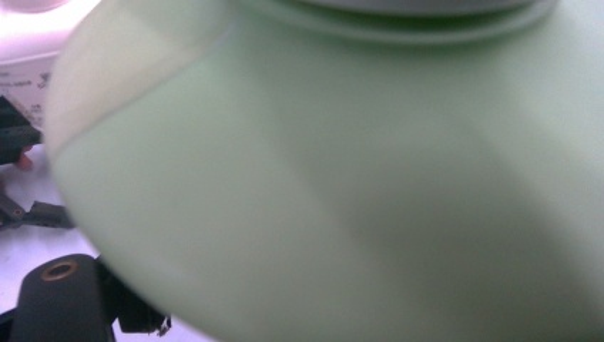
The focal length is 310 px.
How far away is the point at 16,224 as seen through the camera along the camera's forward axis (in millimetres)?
255

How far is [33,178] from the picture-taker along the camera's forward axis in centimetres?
31.6

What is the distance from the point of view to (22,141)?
0.29 metres

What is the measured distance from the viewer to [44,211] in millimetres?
262

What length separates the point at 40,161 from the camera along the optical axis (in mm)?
329

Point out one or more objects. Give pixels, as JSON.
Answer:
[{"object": "green bottle", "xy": [342, 177]}]

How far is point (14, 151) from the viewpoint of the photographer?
0.29 meters

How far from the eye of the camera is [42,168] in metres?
0.32

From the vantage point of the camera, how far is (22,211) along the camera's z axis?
0.26m
